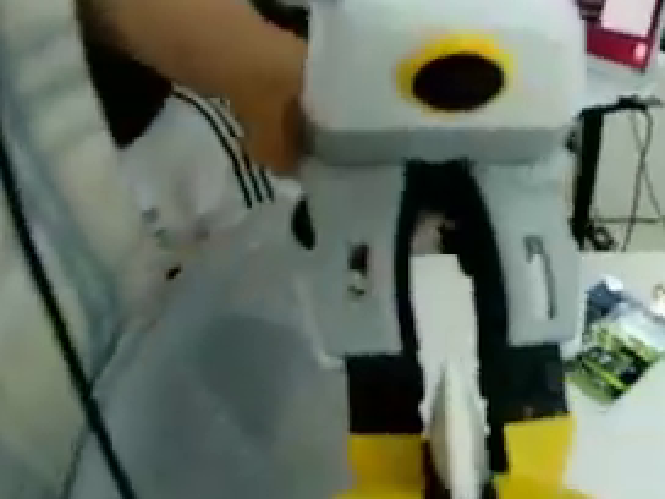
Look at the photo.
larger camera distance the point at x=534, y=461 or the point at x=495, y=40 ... The point at x=534, y=461.
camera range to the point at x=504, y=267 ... 0.14 metres.
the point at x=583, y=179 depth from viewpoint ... 0.77 metres.
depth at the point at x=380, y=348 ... 0.14 metres.
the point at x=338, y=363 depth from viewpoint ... 0.14 metres.
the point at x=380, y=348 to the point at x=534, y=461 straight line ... 0.05 metres.
